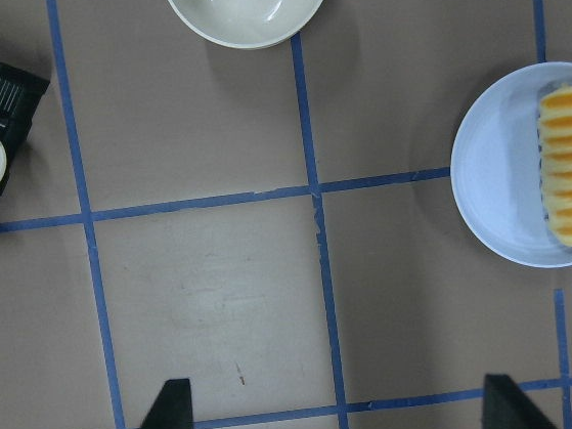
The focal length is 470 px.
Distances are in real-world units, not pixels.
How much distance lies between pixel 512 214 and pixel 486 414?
15.32 inches

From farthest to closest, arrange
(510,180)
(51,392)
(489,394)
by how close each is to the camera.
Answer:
1. (51,392)
2. (510,180)
3. (489,394)

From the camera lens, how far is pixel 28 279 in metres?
0.510

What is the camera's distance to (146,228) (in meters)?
0.501

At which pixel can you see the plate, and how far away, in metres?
(493, 163), 0.480 metres

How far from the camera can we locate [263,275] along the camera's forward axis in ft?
1.646

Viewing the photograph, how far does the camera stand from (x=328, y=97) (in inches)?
19.00

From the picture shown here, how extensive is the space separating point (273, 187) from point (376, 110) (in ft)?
0.431

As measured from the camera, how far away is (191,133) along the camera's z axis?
0.491 m

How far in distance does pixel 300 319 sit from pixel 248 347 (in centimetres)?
6.4

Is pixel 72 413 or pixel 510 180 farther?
pixel 72 413

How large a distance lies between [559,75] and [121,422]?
58.0 centimetres

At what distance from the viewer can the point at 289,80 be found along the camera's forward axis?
19.00 inches

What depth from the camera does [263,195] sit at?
1.620ft

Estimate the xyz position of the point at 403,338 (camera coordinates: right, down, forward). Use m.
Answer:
(0.126, 0.132, 0.503)

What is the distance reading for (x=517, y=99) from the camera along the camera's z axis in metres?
0.471

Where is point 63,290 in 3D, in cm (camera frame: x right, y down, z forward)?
(-23.6, 8.1, 51.0)

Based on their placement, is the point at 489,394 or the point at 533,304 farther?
the point at 533,304
